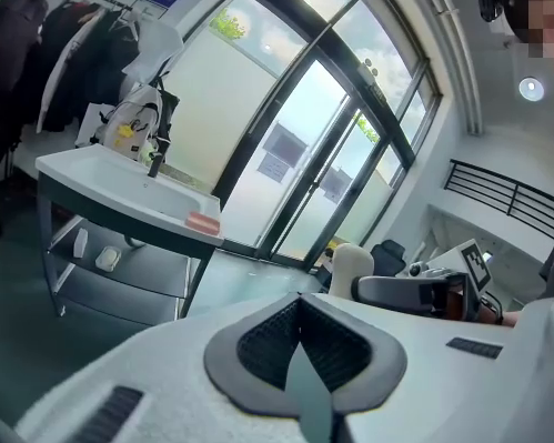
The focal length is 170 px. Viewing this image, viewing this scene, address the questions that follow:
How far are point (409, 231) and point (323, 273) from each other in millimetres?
2177

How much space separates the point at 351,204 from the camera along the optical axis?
225.8cm

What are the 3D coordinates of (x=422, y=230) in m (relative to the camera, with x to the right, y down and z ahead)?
(3.522, 0.268, 3.213)

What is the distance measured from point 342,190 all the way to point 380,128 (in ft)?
3.613

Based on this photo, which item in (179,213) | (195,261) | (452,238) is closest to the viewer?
(179,213)

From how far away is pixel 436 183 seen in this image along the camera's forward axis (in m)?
2.661

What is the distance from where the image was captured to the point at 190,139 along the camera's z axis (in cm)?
133.8

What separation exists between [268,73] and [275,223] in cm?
161.3

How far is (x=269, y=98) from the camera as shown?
1.355m

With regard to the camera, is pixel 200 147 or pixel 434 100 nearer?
pixel 200 147

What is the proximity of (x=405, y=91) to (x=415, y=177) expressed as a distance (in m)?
1.526

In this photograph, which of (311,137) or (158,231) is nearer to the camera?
(158,231)

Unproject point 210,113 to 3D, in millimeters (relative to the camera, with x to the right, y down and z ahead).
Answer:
(-615, -943, 1297)

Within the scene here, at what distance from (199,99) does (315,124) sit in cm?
121.3

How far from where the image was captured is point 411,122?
7.122 ft

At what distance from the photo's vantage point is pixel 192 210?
761 mm

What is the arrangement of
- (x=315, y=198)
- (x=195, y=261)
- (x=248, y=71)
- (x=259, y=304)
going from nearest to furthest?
1. (x=259, y=304)
2. (x=195, y=261)
3. (x=248, y=71)
4. (x=315, y=198)

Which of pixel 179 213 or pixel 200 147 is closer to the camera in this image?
pixel 179 213

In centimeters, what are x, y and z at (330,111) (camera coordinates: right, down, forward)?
(59.1, -127.5, 164.3)

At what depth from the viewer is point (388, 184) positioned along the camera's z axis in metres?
2.507

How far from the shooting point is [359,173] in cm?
216.1

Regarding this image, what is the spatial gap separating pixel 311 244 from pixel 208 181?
5.278 ft

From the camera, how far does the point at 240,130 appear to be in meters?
1.452
